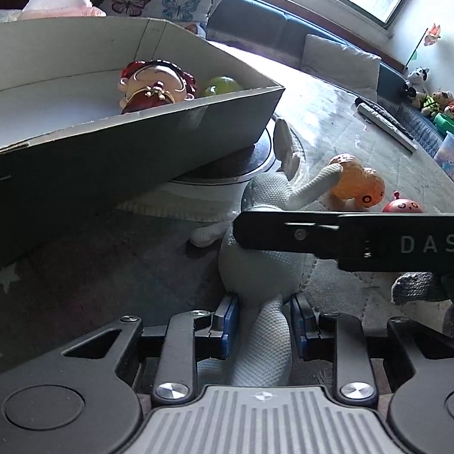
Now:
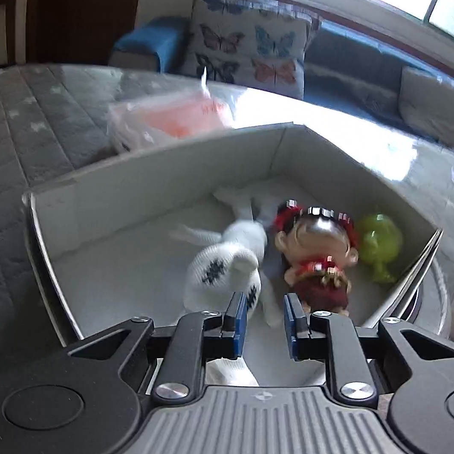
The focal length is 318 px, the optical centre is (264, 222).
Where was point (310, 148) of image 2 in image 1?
[171, 40]
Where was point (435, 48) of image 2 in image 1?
[345, 21]
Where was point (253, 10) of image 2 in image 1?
out of view
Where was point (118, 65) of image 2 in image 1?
hidden
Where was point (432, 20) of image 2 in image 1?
out of view
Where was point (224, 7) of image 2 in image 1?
out of view
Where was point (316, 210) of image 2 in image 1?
[157, 61]
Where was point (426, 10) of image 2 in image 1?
out of view
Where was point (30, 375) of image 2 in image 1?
on the gripper
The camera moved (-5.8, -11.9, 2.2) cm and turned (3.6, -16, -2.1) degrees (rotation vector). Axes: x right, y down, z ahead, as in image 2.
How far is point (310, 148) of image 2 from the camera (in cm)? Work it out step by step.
Same point in image 1: (171, 40)
Lens distortion: too large to triangulate
Estimated depth ≈ 33.0 cm
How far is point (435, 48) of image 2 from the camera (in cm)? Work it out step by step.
Same point in image 1: (345, 21)
Lens distortion: too large to triangulate
Estimated depth ≈ 213.9 cm
